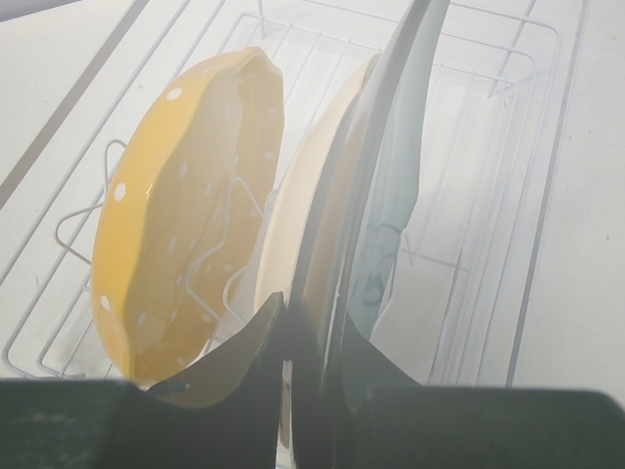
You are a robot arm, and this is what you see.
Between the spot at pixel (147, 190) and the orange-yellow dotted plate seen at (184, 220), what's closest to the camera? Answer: The spot at pixel (147, 190).
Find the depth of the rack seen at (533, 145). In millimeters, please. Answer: 388 millimeters.
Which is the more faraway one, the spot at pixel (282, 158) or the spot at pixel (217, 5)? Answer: The spot at pixel (217, 5).
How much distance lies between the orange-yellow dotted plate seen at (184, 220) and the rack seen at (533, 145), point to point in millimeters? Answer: 312 millimeters.
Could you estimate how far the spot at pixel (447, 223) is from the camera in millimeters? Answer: 365 millimeters.
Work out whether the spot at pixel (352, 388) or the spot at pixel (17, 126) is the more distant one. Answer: The spot at pixel (17, 126).
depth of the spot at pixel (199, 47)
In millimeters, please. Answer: 463 millimeters.
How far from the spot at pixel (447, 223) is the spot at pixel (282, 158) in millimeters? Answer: 152 millimeters.
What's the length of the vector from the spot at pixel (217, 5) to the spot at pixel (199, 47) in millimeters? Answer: 60 millimeters.
